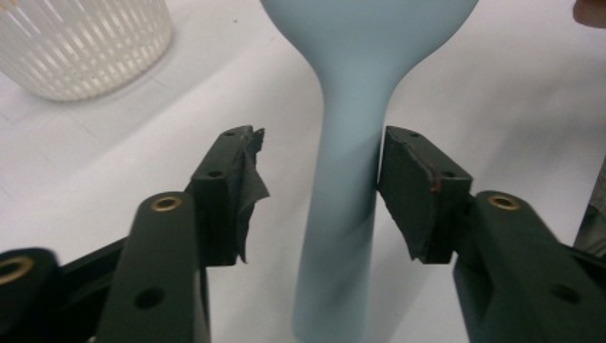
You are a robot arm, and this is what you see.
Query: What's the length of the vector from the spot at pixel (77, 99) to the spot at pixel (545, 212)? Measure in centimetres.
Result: 31.4 cm
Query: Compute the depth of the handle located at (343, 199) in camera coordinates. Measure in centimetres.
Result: 10.1 cm
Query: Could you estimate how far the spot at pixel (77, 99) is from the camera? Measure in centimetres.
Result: 22.7 cm
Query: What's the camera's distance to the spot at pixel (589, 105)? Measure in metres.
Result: 0.206 m
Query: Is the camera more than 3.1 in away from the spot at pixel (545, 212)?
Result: yep
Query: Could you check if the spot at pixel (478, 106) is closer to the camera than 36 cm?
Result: yep
